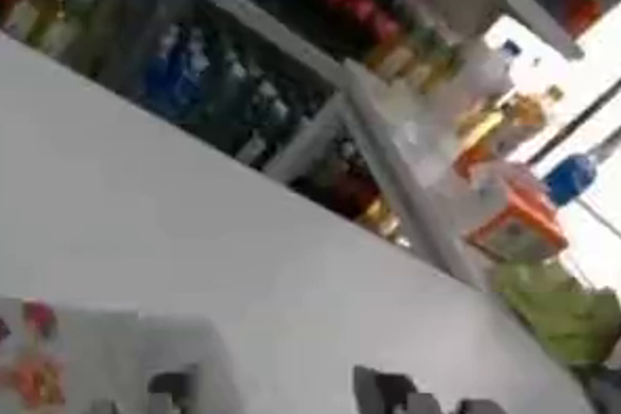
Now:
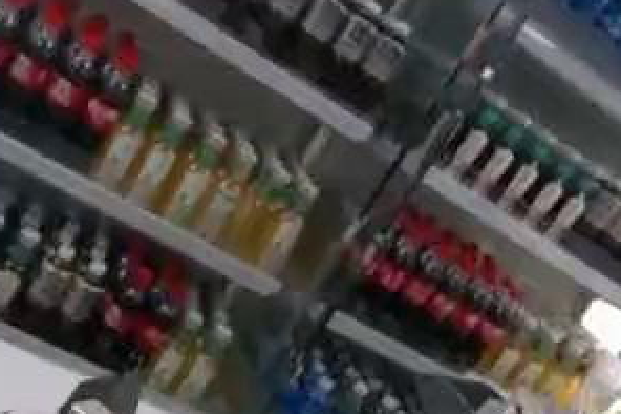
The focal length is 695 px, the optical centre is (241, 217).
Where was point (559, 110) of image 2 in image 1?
out of view
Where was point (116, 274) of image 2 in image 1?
out of view
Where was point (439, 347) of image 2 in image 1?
[326, 32]
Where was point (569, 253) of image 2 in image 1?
out of view
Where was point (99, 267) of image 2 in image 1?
out of view
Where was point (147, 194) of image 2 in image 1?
out of view
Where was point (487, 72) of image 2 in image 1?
out of view
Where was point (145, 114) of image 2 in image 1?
out of view
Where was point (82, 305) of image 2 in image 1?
out of view
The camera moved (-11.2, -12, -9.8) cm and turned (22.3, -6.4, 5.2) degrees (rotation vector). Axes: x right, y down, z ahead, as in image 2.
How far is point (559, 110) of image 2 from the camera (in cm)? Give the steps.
In image 1: out of view, so can't triangulate
Depth by eye ≈ 170.0 cm
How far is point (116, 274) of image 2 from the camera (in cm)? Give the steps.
In image 1: out of view, so can't triangulate
Depth by eye ≈ 137.8 cm
